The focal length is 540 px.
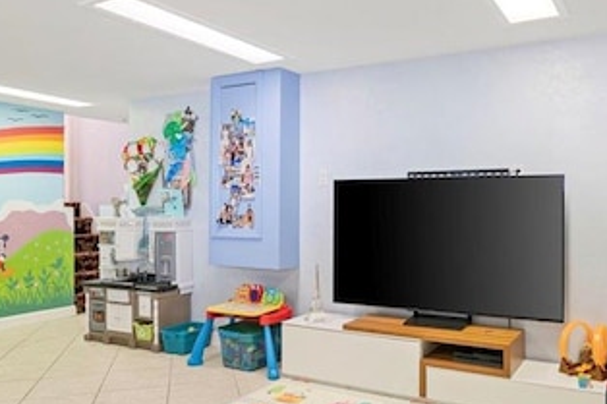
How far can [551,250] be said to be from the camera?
3352mm

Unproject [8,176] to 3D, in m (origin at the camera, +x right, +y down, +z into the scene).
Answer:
(-3.24, -0.28, 6.32)

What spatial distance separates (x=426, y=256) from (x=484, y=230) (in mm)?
456

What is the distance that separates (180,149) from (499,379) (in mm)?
3642

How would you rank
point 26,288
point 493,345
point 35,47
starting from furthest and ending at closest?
1. point 26,288
2. point 35,47
3. point 493,345

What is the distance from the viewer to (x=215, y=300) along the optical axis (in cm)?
531

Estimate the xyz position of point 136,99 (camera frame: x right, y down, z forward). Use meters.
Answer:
(-1.70, -1.06, 5.79)

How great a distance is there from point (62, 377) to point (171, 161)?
87.1 inches

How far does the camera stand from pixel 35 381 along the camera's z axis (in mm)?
4310

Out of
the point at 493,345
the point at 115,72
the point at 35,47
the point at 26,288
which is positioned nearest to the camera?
the point at 493,345

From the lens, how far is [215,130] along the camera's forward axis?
4.91 m

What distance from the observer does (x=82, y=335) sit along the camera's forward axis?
5865mm

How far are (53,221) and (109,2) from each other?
4369mm

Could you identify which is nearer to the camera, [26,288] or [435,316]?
[435,316]

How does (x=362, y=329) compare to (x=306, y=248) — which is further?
(x=306, y=248)

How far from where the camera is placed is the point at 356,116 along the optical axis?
4415 millimetres

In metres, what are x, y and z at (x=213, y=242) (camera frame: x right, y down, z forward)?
(-0.79, 0.37, 4.95)

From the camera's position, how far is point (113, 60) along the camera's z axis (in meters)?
4.32

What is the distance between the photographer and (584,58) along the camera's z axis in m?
3.44

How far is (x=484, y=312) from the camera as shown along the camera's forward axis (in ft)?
11.7

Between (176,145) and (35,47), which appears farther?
(176,145)

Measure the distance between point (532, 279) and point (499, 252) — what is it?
0.27 m

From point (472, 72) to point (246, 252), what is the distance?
2374 mm
